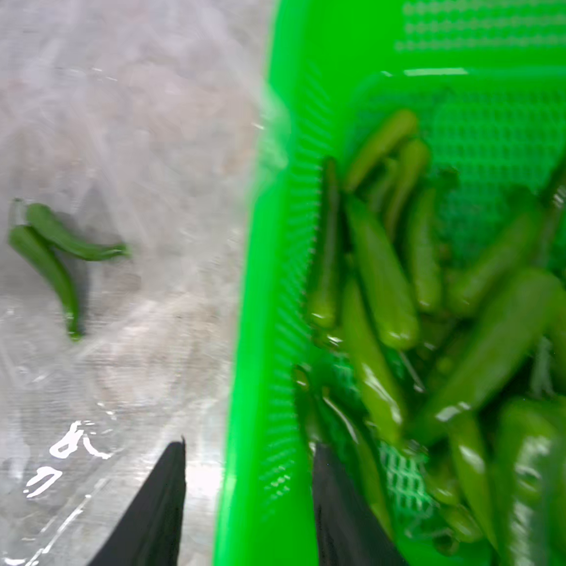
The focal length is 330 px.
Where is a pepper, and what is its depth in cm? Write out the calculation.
Position in the image: (508, 329)
Edges: (426, 444), (547, 271)
Apparent size = sqrt((547 - 426)^2 + (444 - 271)^2) = 211 px
Actual size: about 9.2 cm
Distance = focal length * actual size / apparent size = 330 * 9.2 / 211 = 14.4 cm
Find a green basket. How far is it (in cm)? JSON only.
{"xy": [525, 63], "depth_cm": 21.4}
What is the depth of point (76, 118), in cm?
30.2
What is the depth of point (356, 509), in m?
0.069
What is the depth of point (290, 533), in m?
0.198
